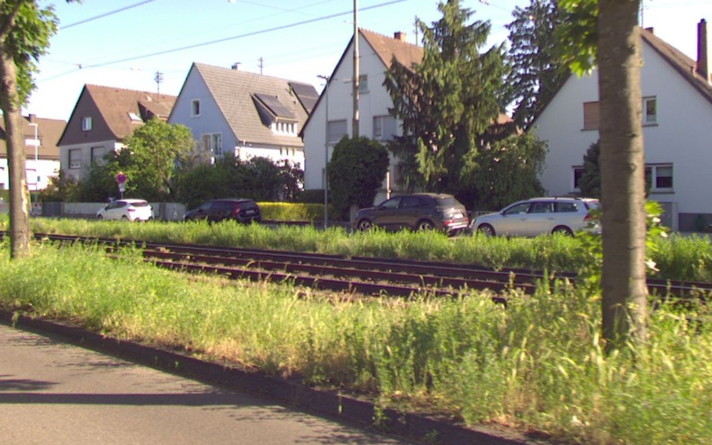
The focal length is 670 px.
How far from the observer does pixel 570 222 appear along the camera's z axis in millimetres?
20769

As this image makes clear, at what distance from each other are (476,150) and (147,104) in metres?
42.3

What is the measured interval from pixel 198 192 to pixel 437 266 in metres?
27.4

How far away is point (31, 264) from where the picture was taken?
9.68 meters

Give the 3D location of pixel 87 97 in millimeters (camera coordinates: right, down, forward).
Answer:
(-23856, -10838, 58923)

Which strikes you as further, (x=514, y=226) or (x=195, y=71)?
(x=195, y=71)

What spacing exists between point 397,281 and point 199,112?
3911 cm

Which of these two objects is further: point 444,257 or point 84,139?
point 84,139

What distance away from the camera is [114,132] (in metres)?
57.0

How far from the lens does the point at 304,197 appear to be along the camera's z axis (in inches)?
1528

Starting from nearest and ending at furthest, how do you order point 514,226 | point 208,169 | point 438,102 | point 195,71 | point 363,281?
point 363,281
point 514,226
point 438,102
point 208,169
point 195,71

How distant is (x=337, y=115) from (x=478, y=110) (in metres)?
13.7

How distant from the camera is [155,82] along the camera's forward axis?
209 ft

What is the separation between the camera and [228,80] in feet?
166

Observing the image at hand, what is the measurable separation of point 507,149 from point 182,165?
26.9m

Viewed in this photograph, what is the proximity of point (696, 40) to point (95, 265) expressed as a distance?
31209 millimetres

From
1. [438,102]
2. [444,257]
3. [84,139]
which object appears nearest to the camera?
[444,257]

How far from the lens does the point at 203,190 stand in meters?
39.5

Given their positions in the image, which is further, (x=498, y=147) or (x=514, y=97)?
(x=514, y=97)

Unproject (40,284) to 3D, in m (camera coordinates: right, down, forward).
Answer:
(-3.98, 0.75, 8.45)

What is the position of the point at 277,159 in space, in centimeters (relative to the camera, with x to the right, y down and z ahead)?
(-580, -452, 4919)

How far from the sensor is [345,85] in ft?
130

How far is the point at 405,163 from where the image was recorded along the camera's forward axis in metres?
29.4
